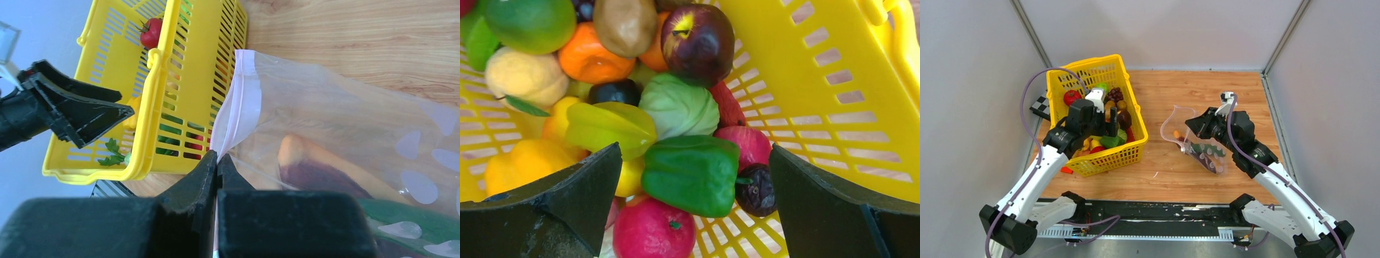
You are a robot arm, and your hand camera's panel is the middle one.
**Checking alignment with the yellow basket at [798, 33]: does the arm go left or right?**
I'm going with right.

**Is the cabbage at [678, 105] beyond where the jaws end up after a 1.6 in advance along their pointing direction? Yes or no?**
yes

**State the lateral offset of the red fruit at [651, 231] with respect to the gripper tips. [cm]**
3.7 cm left or so.

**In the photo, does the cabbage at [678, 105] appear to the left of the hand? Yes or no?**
yes

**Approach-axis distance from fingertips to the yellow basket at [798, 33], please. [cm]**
Looks like 8.1 cm.

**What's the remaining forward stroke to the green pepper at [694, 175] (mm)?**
16 mm forward.

